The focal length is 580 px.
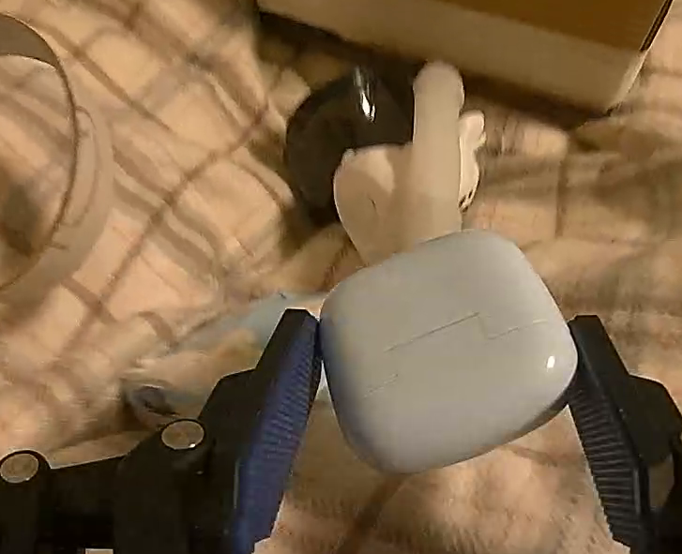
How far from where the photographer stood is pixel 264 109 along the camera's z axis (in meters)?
0.300

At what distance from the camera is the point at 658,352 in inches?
6.02

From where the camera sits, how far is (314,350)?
0.382 feet

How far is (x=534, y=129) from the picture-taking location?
0.290 meters

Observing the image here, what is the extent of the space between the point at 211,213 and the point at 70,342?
0.083m

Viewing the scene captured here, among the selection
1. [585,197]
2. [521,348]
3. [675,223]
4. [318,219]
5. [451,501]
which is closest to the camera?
[521,348]

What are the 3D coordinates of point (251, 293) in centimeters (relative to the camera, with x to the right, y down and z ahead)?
(-3.8, 0.8, 24.3)

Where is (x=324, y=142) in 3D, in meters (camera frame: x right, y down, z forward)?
(-0.008, -0.061, 0.261)

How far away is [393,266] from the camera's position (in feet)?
0.377

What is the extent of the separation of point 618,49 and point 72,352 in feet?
0.868

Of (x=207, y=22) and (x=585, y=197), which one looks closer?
(x=585, y=197)

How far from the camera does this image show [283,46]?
320 mm

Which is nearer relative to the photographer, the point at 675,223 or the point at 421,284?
the point at 421,284

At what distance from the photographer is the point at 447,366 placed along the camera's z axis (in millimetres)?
100

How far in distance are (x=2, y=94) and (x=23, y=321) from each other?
104mm

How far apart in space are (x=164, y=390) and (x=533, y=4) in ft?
0.715

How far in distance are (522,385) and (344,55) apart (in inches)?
10.44

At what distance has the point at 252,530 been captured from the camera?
0.072m

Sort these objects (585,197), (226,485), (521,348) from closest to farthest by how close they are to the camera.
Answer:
(226,485), (521,348), (585,197)

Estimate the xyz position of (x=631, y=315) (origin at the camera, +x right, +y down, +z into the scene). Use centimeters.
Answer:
(8.7, 1.4, 16.0)

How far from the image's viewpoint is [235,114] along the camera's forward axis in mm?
297

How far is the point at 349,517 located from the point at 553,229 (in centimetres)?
15.7

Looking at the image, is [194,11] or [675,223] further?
[194,11]
